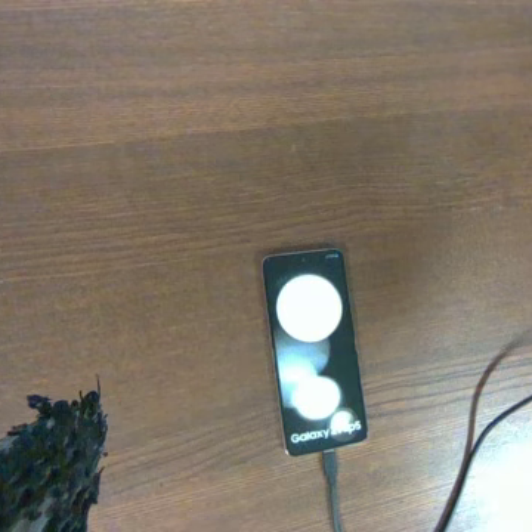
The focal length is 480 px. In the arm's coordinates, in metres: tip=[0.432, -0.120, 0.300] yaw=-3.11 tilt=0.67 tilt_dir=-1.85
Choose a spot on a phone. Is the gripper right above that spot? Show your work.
Phone: at (306, 274)
Spot straight below the gripper: (243, 370)
Offset right in the image: about 0.049 m
Offset up in the image: about 0.082 m
Image right, in the arm's axes = (cos(yaw), sin(yaw)) = (cos(-3.11), sin(-3.11)) = (-1.000, -0.032)
Image up, in the arm's axes = (-sin(yaw), cos(yaw)) = (0.032, -1.000)
Move = offset right * image right + offset up * image up = 0.049 * (-1.000, -0.032) + 0.082 * (0.032, -1.000) = (-0.046, -0.084) m
New position = tip + move = (0.432, -0.120) + (-0.046, -0.084) = (0.386, -0.204) m
Distance to move = sqrt((-0.046)^2 + (-0.084)^2) = 0.096 m
Lined up (within 0.02 m)? 0.096 >= 0.02, so no
